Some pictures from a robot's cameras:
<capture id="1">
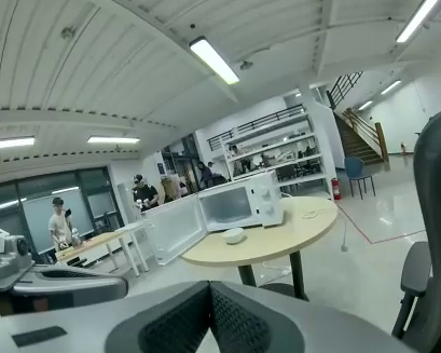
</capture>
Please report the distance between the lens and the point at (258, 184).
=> 0.75 m.
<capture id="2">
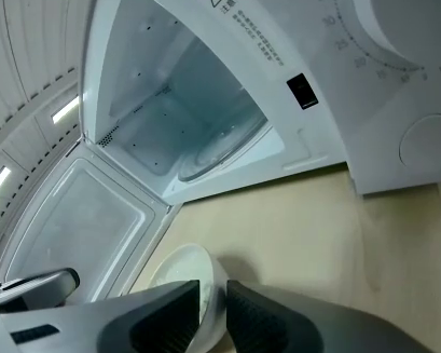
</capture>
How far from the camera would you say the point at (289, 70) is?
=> 0.09 m.
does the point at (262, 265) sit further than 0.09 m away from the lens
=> Yes.
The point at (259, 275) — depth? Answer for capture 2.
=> 0.12 m.
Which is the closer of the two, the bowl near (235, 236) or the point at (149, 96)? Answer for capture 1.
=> The bowl near (235, 236).
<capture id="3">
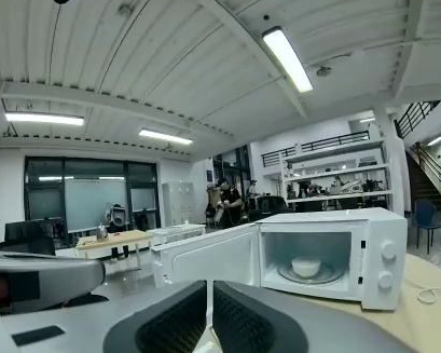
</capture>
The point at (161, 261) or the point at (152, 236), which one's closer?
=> The point at (161, 261).
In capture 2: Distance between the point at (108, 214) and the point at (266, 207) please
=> 0.29 m.
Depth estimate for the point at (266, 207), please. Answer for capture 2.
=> 0.18 m.
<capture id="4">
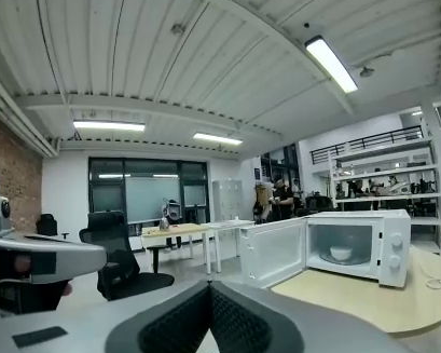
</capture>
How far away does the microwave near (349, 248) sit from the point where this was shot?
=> 0.57 m.
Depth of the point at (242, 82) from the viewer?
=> 2.36 m.
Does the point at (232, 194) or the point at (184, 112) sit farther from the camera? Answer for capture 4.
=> The point at (232, 194).
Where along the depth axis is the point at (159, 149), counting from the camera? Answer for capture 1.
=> 4.98 m.
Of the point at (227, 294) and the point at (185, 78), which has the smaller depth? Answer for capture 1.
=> The point at (227, 294).
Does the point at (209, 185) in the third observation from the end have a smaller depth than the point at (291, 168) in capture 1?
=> Yes.
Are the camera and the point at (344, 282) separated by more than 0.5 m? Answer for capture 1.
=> Yes.
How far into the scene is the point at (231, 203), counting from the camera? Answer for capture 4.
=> 4.86 m.
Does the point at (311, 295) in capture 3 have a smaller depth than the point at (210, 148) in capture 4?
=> Yes.
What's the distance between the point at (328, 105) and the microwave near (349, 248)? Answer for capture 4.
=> 3.30 m.
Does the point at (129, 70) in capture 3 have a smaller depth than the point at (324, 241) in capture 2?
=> No.
